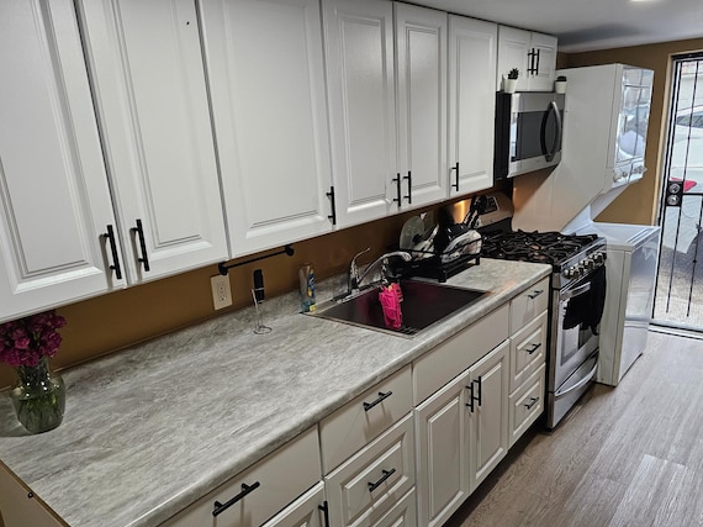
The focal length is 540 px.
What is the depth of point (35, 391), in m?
1.36
